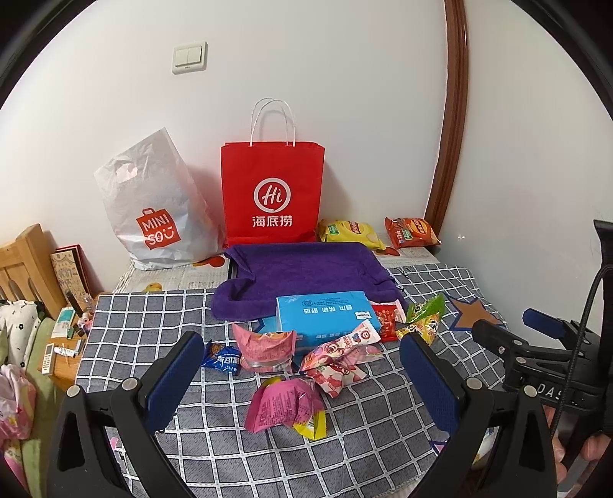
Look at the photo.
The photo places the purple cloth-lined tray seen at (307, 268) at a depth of 549 mm.
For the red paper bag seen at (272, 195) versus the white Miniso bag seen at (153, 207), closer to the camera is the white Miniso bag.
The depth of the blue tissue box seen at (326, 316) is 351 mm.
